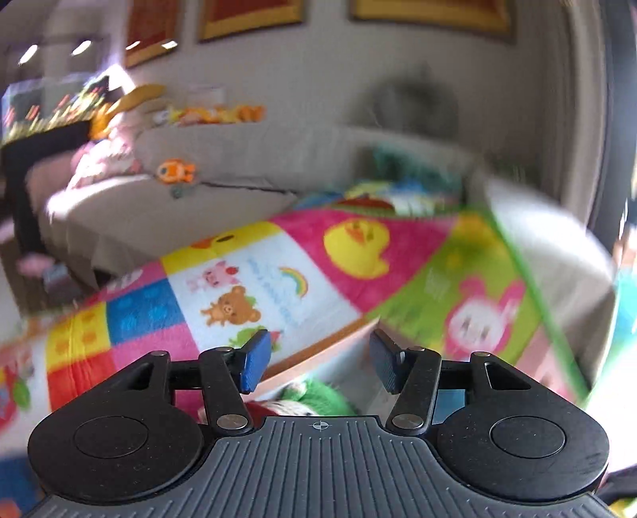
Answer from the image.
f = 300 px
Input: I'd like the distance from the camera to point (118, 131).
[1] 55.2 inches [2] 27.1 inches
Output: [1] 55.2 inches
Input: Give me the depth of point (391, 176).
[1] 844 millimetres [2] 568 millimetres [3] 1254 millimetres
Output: [1] 844 millimetres
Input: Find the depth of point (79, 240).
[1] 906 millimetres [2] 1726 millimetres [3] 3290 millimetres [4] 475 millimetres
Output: [1] 906 millimetres
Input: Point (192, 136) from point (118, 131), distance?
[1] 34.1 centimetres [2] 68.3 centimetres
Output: [2] 68.3 centimetres
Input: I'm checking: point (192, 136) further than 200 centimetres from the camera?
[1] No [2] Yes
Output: [1] No
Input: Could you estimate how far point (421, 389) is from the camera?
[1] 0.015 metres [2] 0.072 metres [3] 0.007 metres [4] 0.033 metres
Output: [2] 0.072 metres
